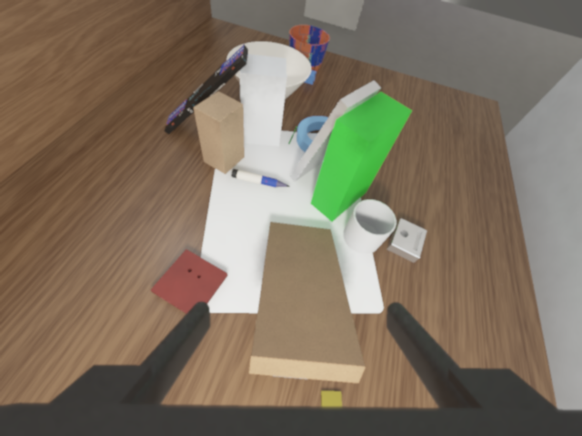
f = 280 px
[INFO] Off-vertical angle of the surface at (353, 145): 0 degrees
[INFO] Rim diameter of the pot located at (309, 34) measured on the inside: 10.6cm
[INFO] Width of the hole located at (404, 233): 1.6cm
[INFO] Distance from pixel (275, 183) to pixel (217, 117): 15.6cm
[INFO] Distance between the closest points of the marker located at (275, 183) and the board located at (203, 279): 16.8cm
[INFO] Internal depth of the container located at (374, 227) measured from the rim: 6.3cm
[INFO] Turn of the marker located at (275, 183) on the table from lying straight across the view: 11 degrees
